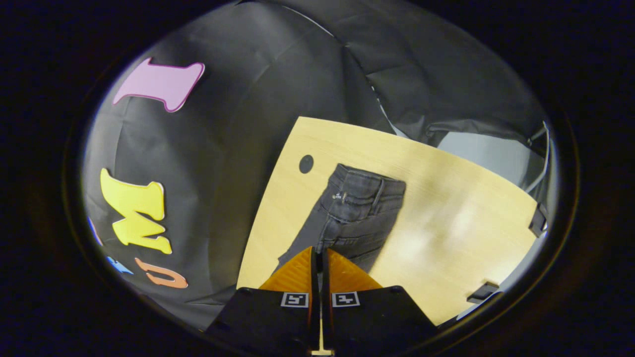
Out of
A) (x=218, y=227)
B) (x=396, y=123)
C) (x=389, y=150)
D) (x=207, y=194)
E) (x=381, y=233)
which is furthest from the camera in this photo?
(x=396, y=123)

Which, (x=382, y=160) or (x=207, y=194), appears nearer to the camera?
(x=382, y=160)

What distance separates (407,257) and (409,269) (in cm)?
2.8

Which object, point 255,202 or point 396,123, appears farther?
point 396,123

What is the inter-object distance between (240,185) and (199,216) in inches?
7.64

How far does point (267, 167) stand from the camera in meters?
0.54

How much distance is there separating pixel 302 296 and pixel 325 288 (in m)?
0.02

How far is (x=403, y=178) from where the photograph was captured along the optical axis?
25.4 cm

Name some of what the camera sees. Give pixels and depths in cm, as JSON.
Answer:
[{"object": "counter", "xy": [446, 198], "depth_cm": 19.3}]

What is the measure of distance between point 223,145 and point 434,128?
1057mm

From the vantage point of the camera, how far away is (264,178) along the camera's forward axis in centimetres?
55.2

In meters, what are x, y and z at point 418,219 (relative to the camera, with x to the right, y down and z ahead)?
(0.166, 0.069, 0.220)

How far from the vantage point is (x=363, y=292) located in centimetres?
6.2

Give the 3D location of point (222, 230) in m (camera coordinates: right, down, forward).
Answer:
(-0.361, 0.201, 0.492)

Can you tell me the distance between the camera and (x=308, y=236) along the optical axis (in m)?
0.37

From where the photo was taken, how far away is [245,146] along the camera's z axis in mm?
447

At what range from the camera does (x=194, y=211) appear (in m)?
0.39

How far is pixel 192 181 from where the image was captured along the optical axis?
35.7cm
